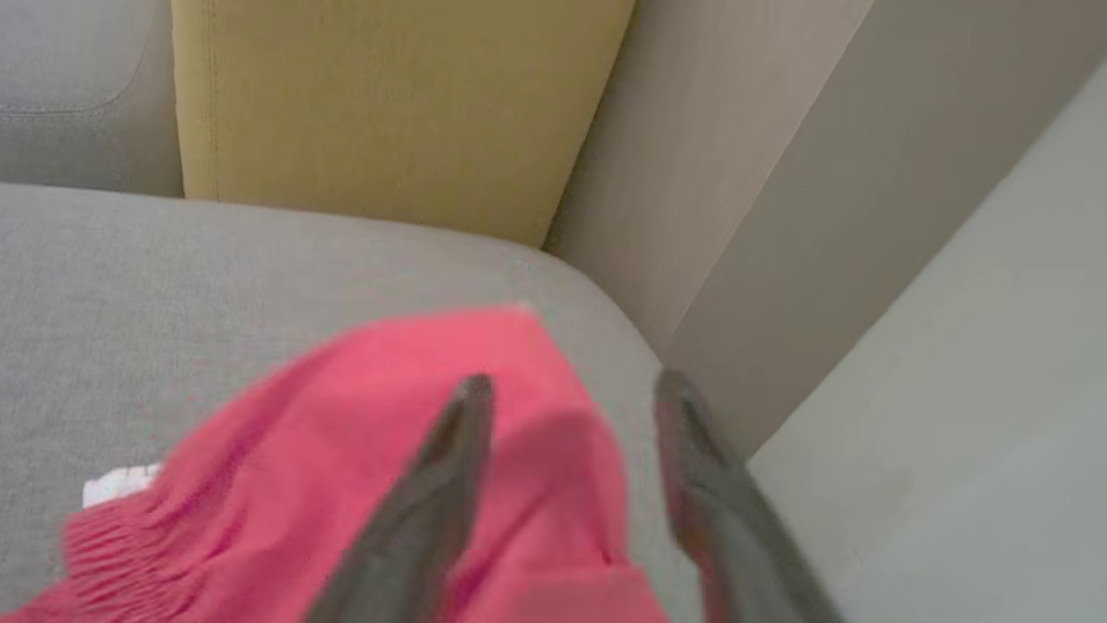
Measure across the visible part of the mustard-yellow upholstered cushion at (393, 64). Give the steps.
Physical span ≈ 30.8 cm
Endpoints: (175, 64), (613, 64)
Apparent span = 613 - 175 = 438 px
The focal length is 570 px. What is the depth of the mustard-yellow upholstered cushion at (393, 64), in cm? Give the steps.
Distance = focal length * physical span / apparent span = 570 * 30.8 / 438 = 40.1 cm
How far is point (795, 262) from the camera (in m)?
0.417
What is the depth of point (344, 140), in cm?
40.8
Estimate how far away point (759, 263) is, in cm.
40.6
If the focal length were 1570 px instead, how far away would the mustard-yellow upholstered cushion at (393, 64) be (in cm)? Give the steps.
Distance = focal length * physical span / apparent span = 1570 * 30.8 / 438 = 110.4 cm
